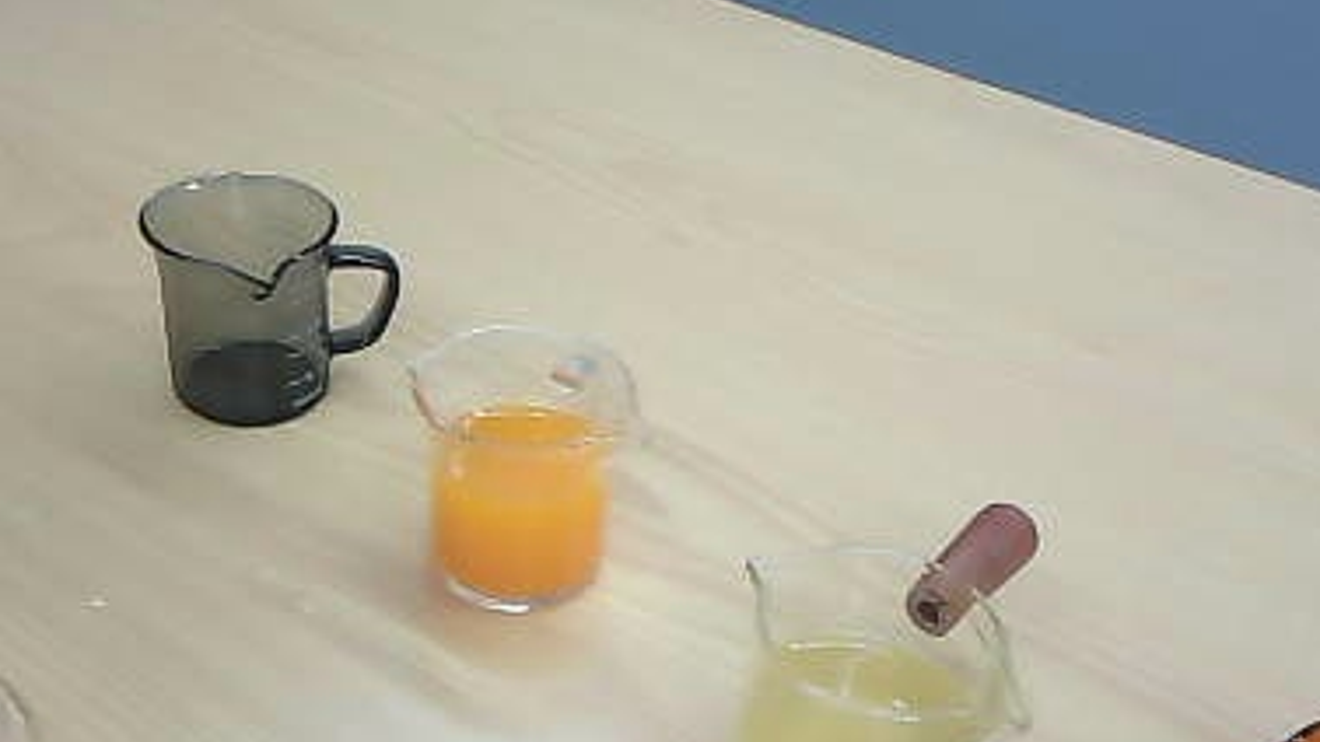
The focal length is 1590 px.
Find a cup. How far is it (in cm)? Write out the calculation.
Pixel: (243, 243)
Endpoints: (254, 176), (303, 412)
Size in pixels = √((303 - 254)² + (412 - 176)²) = 241 px
Actual size ≈ 7.7 cm
Distance from the camera = focal length · actual size / size in pixels = 1590 · 7.7 / 241 = 50.8 cm
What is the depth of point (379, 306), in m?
0.54
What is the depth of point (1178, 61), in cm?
164.5
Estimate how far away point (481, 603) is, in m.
0.45
